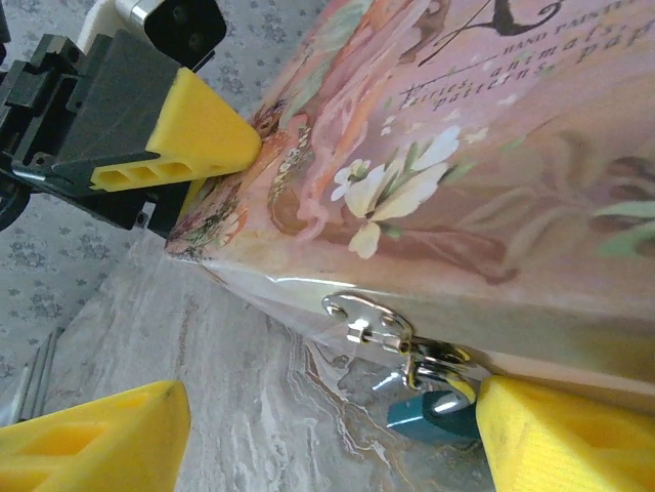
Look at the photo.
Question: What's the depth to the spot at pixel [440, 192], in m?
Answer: About 0.07m

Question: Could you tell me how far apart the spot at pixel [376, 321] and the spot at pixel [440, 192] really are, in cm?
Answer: About 3cm

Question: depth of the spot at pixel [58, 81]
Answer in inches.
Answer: About 6in

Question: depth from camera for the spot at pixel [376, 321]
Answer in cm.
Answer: About 8cm

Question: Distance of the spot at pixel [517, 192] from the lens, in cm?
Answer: About 6cm

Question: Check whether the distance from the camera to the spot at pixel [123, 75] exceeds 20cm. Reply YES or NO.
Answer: NO

